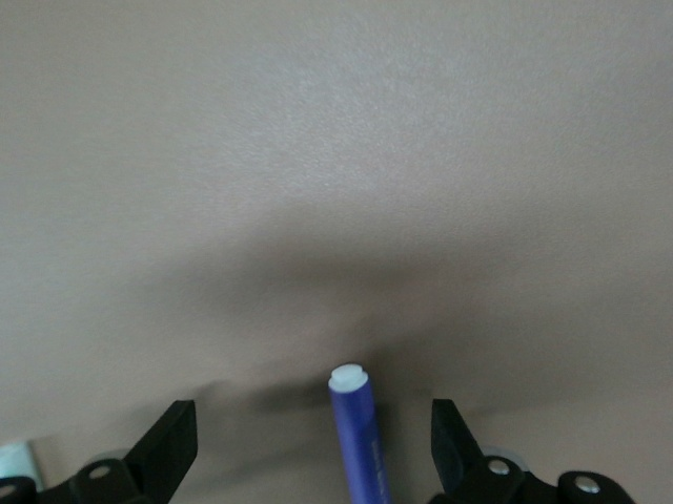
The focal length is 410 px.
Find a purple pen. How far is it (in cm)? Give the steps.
Position in the image: (358, 442)
Opposite edges: (339, 439), (378, 431)
Size in the image = √((378 − 339)² + (439 − 431)²) = 40 px
Actual size ≈ 1.5 cm
Depth = focal length × actual size / size in the image = 410 × 1.5 / 40 = 15.4 cm
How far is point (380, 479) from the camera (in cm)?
15.5
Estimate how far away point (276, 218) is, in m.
0.152
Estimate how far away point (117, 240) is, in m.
0.155
